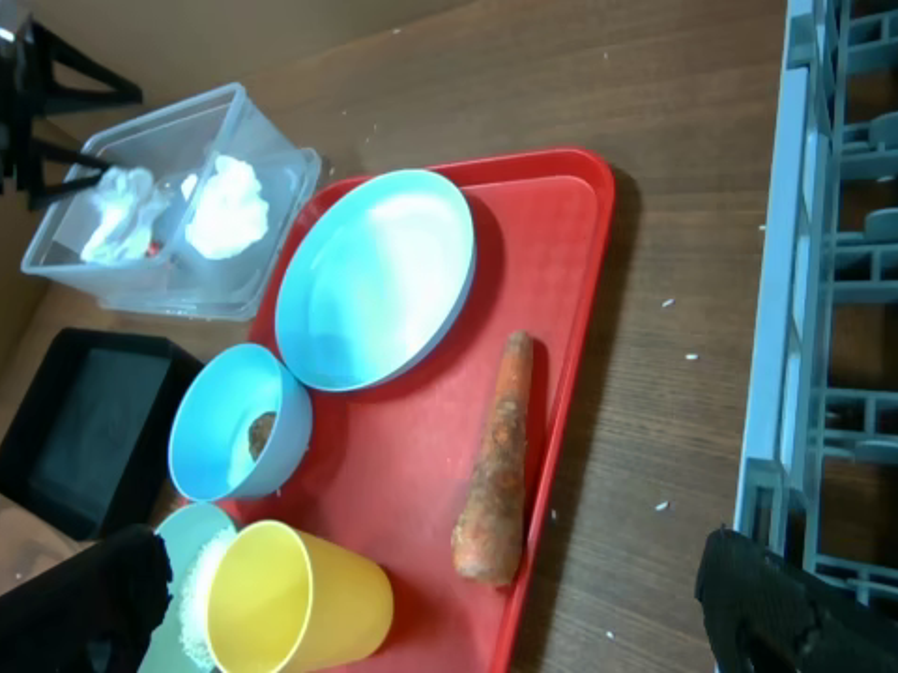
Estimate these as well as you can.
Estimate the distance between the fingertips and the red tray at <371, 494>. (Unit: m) 0.309m
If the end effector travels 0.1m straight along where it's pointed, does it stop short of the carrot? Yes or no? Yes
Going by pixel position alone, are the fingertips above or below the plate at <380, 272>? Below
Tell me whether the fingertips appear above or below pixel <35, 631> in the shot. Above
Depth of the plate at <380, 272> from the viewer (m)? 0.475m
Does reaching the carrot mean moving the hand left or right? Right
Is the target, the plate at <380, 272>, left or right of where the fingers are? Left
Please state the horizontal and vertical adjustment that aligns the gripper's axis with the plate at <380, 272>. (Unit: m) 0.041m to the left / 0.081m down
